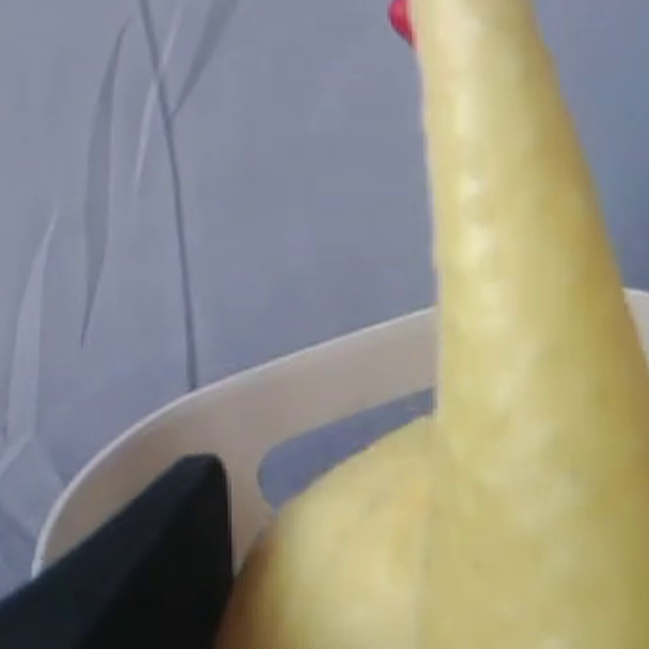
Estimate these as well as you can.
[request] Measure the sideways offset of the yellow rubber chicken at [486, 596] from the jaws. Reply in plain English.
[reply] Best guess: 0.1 inches to the right.
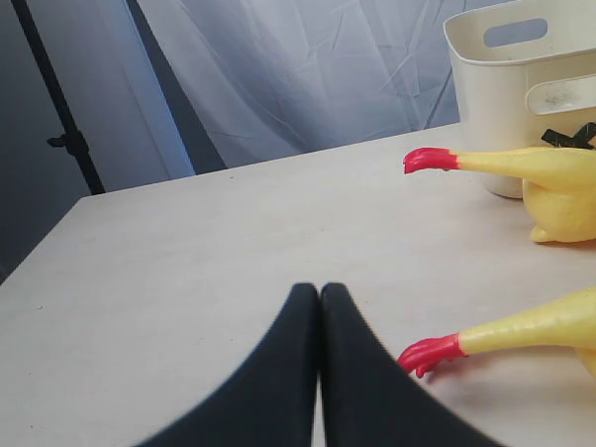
[request] Measure the sideways offset of the yellow rubber chicken at [577, 189] from the jaws. Reply in plain English.
[reply] Best guess: 7.9 inches to the right.
